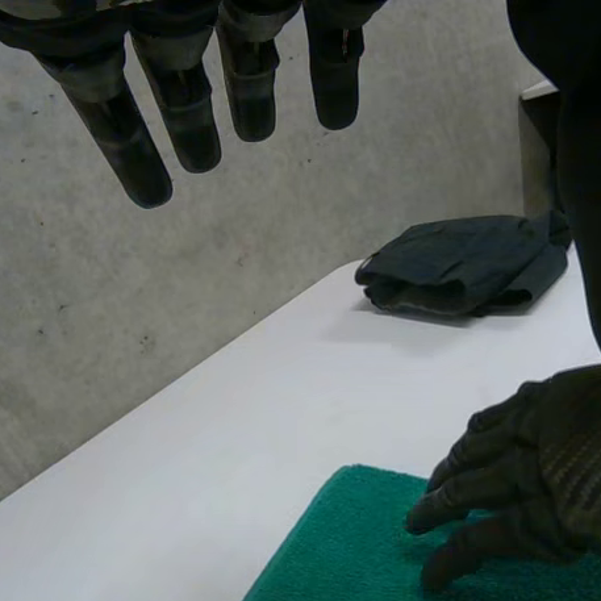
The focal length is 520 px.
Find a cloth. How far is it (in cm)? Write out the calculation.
Location: (479, 266)
Endpoints: (356, 275), (566, 260)
Size in pixels = √((566 - 356)² + (275 - 260)²) = 211 px
True size ≈ 26.5 cm
Distance = focal length · true size / size in pixels = 520 · 26.5 / 211 = 65.3 cm
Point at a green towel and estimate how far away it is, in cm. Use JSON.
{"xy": [345, 571], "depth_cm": 30.7}
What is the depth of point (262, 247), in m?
0.89
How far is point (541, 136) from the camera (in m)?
1.77
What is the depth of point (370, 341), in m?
0.66
